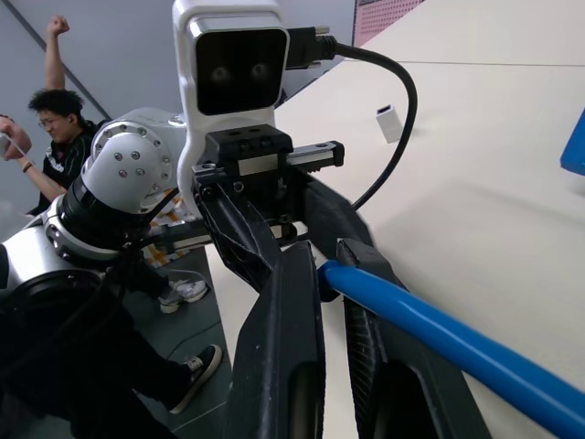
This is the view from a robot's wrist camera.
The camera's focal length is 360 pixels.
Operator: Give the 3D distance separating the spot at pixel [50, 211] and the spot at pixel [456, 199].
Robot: about 0.300m
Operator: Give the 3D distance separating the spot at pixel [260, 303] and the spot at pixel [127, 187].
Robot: about 0.194m
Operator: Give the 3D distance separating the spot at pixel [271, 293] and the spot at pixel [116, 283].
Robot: about 0.277m
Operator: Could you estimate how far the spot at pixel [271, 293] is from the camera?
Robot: about 0.071m
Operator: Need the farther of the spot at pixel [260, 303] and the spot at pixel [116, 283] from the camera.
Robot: the spot at pixel [116, 283]
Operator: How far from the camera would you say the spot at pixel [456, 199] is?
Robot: about 0.269m
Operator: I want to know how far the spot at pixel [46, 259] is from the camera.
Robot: about 0.254m
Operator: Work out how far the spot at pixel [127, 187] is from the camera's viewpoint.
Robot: about 0.234m
